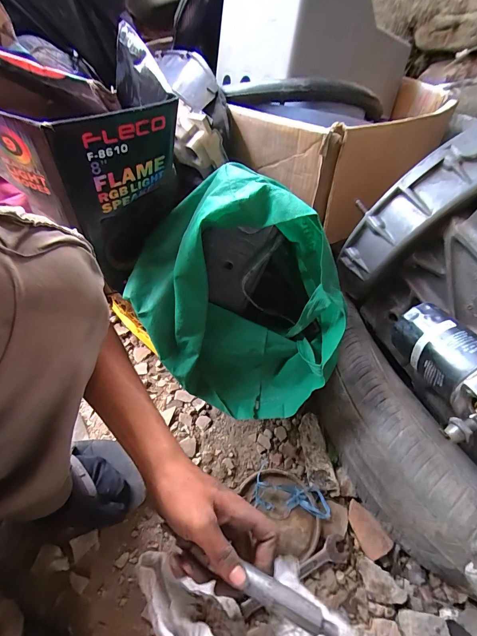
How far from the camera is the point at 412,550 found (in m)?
0.427

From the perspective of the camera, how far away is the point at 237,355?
49.3 centimetres

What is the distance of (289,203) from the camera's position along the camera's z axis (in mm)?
314

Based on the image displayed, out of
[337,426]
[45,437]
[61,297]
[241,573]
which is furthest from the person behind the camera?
[337,426]

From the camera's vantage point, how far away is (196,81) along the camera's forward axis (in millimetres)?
536

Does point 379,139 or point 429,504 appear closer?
point 429,504

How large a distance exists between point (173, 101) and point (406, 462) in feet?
1.701

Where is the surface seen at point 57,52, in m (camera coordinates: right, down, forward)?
(-0.303, -0.443, 0.541)

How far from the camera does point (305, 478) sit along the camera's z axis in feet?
1.743

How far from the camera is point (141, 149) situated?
1.209 ft

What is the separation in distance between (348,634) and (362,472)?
0.666ft

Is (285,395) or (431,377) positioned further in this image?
(285,395)

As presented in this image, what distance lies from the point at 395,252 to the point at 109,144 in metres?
0.383

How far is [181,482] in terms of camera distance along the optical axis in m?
0.278

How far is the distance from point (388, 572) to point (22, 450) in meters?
0.530

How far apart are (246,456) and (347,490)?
6.90 inches

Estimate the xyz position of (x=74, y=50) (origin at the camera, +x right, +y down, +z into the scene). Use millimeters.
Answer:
(-282, -457, 555)

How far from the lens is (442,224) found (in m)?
0.384

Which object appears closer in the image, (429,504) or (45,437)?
(45,437)

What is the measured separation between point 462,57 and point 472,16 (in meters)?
0.065

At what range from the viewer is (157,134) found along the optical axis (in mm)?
368

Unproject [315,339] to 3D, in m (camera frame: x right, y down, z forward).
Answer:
(0.111, 0.033, 0.452)

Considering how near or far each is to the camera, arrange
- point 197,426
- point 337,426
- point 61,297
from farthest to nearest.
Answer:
point 197,426 > point 337,426 > point 61,297
